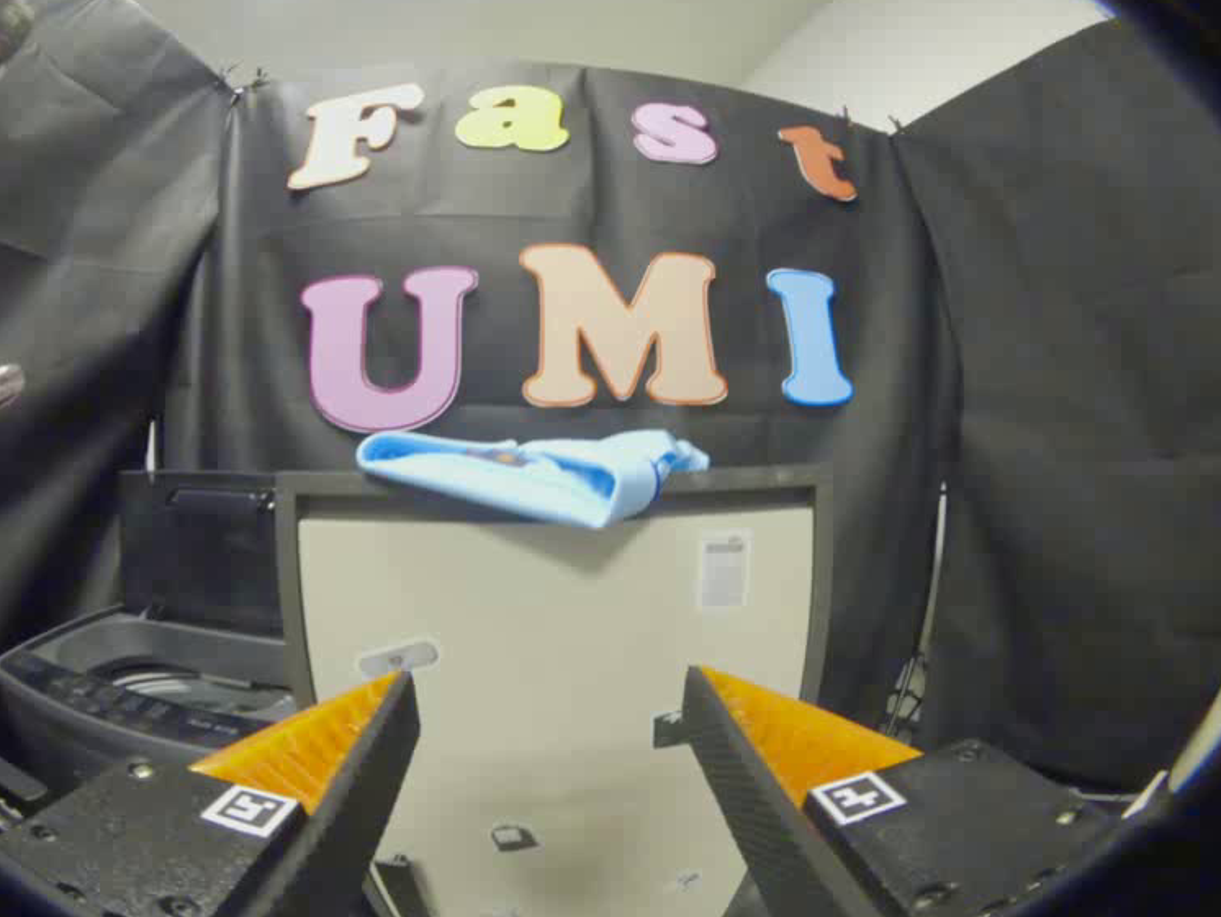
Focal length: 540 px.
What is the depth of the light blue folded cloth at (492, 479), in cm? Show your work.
Real span ≈ 16.8 cm
Edge pixels: (383, 480), (668, 478)
Apparent span = √((668 − 383)² + (480 − 478)²) = 285 px
Depth = focal length × real span ÷ apparent span = 540 × 16.8 ÷ 285 = 31.8 cm
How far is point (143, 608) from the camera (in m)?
0.539
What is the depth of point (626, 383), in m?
0.813
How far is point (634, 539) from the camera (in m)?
0.324
